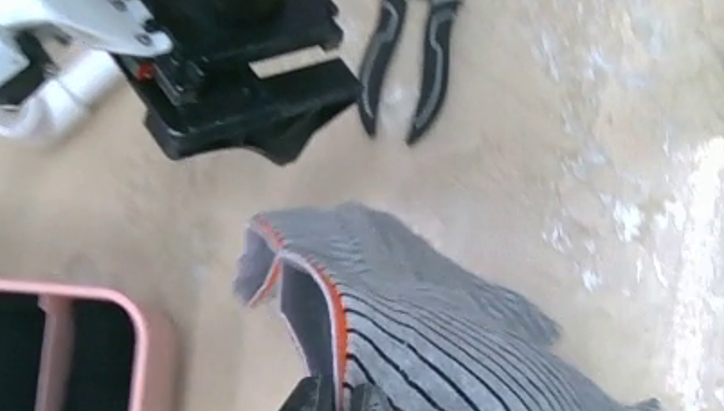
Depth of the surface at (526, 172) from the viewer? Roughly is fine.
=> 505 millimeters
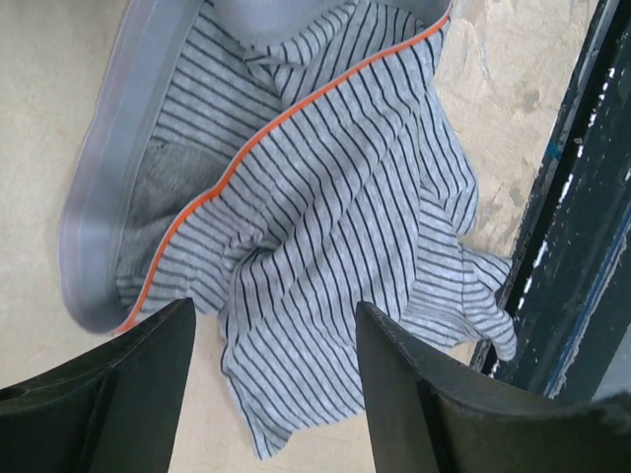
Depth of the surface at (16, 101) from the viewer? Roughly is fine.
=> 170 millimeters
